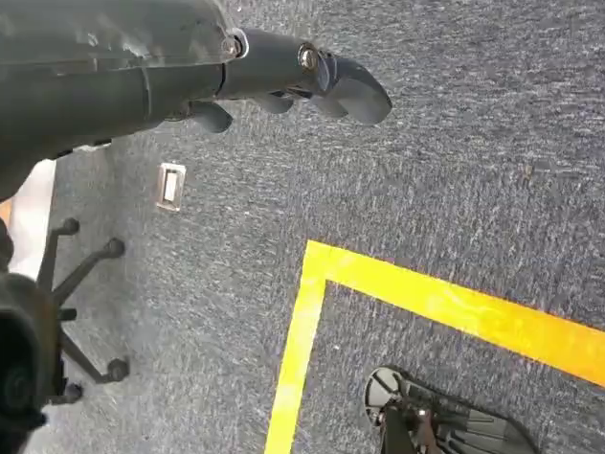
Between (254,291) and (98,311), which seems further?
(98,311)

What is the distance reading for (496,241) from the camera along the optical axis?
1.670ft

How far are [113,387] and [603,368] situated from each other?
3.774ft

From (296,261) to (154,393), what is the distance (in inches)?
22.94

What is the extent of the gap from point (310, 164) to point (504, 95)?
12.21 inches

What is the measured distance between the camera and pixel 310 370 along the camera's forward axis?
0.696m

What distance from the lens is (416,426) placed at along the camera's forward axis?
0.516 m

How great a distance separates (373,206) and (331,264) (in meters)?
0.119

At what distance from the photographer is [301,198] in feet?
2.357

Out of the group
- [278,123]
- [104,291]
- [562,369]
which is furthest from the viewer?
[104,291]

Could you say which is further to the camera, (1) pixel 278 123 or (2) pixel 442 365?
(1) pixel 278 123

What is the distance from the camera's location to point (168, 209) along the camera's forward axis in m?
0.985

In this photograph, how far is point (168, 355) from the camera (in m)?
0.971

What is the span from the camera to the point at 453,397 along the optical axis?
1.760 ft

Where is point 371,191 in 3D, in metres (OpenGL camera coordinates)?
(0.104, 0.054, -0.626)

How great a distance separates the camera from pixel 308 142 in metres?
0.712

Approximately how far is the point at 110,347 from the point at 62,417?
46.2cm

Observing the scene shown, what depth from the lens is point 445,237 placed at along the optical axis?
55.1cm

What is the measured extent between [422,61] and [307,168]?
24.3cm

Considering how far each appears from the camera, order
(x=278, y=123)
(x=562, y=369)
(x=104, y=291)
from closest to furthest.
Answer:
1. (x=562, y=369)
2. (x=278, y=123)
3. (x=104, y=291)

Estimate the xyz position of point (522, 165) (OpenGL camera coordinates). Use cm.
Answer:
(25.9, 7.3, -49.3)

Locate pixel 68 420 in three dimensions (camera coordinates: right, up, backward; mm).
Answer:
(-789, -654, -1334)

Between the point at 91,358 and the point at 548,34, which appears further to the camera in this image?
the point at 91,358
